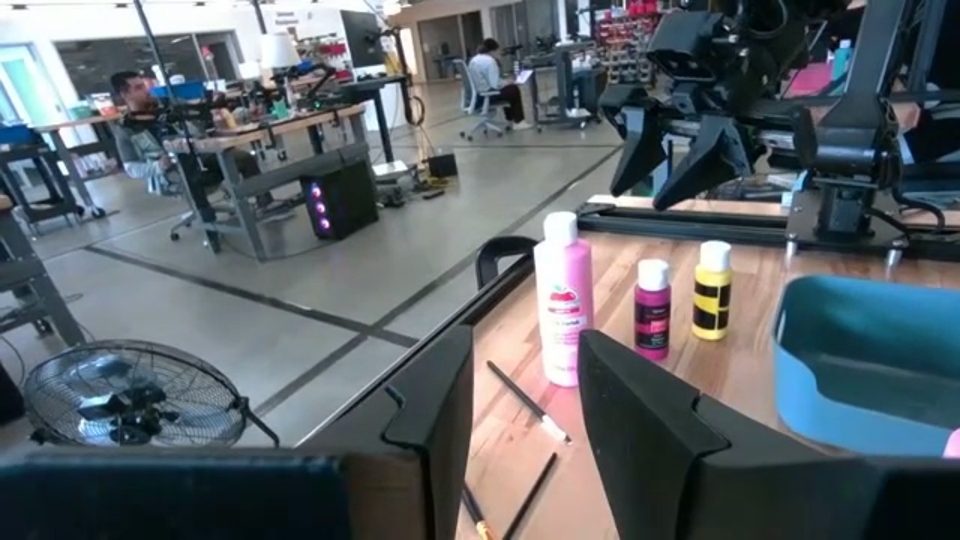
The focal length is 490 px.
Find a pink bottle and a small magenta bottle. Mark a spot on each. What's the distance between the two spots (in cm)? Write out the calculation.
Pink bottle: at (561, 254), depth ≈ 41.0 cm
Small magenta bottle: at (651, 297), depth ≈ 45.2 cm
Difference across the image ≈ 9.9 cm
Depth difference = 45.2 - 41.0 = 4.2 cm
Distance = sqrt(difference across the image^2 + depth difference^2) = sqrt(9.9^2 + 4.2^2) = 10.8 cm
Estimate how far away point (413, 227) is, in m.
3.585
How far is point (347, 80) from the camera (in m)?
3.871
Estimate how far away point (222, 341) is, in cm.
238.8
